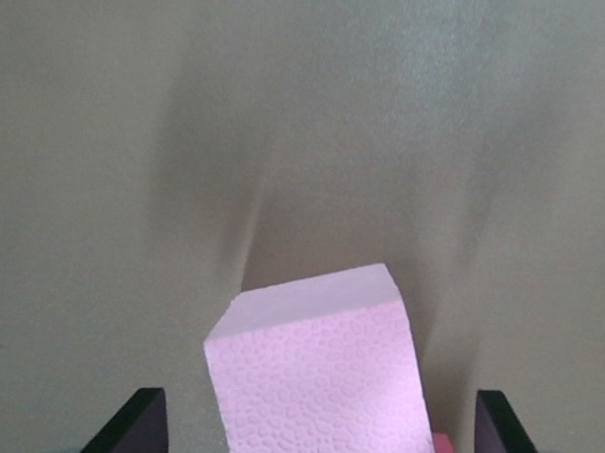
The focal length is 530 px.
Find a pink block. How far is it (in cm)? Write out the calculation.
Pixel: (312, 358)
Edge pixels: (221, 415), (418, 373)
Size in the image = sqrt((418 - 221)^2 + (415 - 373)^2) = 201 px
Real size: about 5.9 cm
Distance = focal length * real size / size in the image = 530 * 5.9 / 201 = 15.6 cm
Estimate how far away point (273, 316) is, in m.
0.163
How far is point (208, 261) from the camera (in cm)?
21.1
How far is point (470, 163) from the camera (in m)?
0.210
